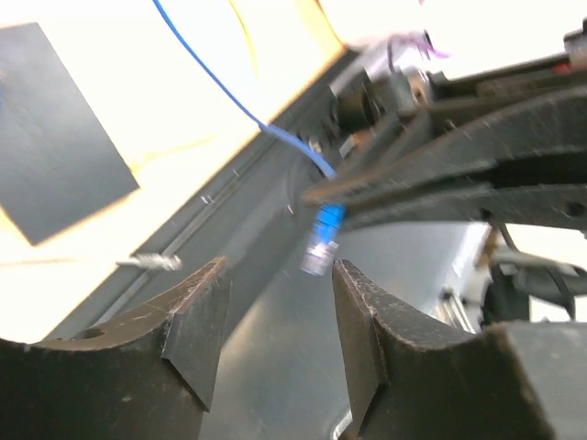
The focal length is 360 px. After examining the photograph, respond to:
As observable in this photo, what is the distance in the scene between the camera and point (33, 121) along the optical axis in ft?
0.932

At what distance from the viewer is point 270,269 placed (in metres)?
0.473

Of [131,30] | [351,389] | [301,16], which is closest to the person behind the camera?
[351,389]

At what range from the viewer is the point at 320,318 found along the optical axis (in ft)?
1.759

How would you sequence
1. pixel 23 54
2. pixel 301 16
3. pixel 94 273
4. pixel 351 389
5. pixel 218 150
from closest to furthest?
1. pixel 351 389
2. pixel 23 54
3. pixel 94 273
4. pixel 218 150
5. pixel 301 16

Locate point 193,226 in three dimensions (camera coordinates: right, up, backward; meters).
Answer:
(-0.115, -0.002, -0.403)

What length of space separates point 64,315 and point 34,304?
0.084 ft

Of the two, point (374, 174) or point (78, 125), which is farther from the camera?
point (78, 125)

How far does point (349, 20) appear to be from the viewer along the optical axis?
52.0cm

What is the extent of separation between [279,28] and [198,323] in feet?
1.600

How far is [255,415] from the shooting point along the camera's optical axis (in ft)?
1.501

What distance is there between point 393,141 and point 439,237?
629 mm

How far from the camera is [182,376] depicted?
0.267 feet

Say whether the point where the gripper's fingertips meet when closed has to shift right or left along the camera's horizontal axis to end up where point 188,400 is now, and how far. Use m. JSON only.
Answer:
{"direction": "left", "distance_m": 0.020}

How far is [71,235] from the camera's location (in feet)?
1.057

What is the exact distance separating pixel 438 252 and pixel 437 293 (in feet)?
0.290

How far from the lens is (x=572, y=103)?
0.125 meters

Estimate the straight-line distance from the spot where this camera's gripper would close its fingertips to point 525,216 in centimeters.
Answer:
10.6

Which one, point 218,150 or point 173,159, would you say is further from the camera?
point 218,150

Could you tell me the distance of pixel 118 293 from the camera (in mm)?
349

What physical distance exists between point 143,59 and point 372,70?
39.6cm

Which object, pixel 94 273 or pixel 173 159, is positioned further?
pixel 173 159

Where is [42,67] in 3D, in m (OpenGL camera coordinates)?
(-0.208, 0.129, -0.291)

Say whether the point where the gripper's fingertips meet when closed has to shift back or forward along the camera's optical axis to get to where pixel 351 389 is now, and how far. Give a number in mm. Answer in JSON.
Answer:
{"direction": "back", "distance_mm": 56}

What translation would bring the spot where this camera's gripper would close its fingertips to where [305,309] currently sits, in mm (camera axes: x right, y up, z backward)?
(20, -105, -367)

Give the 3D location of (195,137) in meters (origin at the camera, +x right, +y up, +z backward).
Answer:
(-0.113, 0.098, -0.403)

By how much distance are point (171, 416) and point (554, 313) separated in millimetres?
1937
